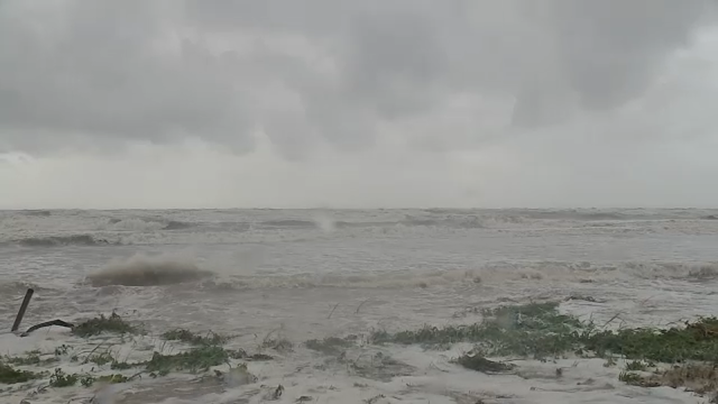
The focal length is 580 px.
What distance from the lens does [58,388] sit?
605 centimetres

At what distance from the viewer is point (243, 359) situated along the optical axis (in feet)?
24.1

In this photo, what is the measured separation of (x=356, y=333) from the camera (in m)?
9.28

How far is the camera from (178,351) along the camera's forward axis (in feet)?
26.1

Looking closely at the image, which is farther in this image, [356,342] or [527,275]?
[527,275]

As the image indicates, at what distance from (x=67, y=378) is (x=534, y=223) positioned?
41209 millimetres

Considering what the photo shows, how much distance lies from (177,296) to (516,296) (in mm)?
7792

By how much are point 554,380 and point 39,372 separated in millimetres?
5862

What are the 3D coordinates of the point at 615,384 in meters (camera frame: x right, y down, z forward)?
(2.69, 1.91, 6.07)

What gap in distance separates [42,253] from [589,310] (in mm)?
21745

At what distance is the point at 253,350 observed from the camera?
8.02 m

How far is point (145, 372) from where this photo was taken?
669 centimetres

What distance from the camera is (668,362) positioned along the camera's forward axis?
7.00 meters

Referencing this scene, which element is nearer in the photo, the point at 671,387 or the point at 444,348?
the point at 671,387

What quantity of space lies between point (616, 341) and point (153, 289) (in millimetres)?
10842

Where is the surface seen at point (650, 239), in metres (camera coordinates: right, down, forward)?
(15.44, 1.96, 30.66)

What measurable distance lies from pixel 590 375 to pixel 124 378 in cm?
517

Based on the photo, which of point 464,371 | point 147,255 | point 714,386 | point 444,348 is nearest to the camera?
point 714,386

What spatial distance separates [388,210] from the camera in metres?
57.1

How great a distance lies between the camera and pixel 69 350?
8.03 m

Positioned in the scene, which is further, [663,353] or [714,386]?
[663,353]

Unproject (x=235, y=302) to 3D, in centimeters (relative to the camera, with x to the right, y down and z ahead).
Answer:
(-268, 218, 1262)

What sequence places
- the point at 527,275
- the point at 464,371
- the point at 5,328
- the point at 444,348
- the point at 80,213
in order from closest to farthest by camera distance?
the point at 464,371
the point at 444,348
the point at 5,328
the point at 527,275
the point at 80,213
